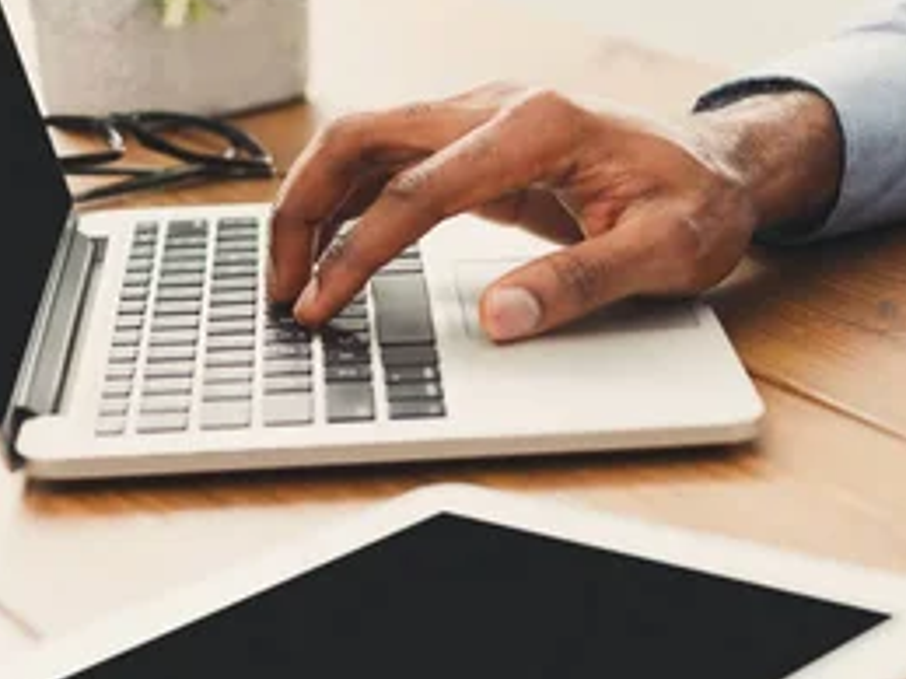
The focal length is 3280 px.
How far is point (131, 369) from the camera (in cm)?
95.4
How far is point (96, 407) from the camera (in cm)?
92.8
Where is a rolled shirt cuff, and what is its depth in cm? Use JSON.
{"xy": [872, 127], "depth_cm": 108.2}
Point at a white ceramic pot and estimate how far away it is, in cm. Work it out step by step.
Location: (180, 57)
Edge pixels: (36, 54), (309, 29)
Apparent span = sqrt((309 - 36)^2 + (54 - 29)^2) = 274 px
True span: about 10.2 cm
Depth = focal length * true span / apparent span = 3280 * 10.2 / 274 = 122.1 cm
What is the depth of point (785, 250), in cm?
108.9
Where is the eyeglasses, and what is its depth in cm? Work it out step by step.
Location: (162, 141)
Edge pixels: (61, 155), (274, 162)
Apparent span = sqrt((274 - 61)^2 + (162 - 155)^2) = 213 px
True span: about 7.8 cm
Depth = focal length * true span / apparent span = 3280 * 7.8 / 213 = 120.1 cm
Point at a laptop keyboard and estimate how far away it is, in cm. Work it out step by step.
Location: (253, 344)
Edge pixels: (117, 327), (435, 358)
Apparent span = sqrt((435 - 117)^2 + (358 - 327)^2) = 320 px
True span: about 9.4 cm
Depth = focal length * true span / apparent span = 3280 * 9.4 / 320 = 96.3 cm
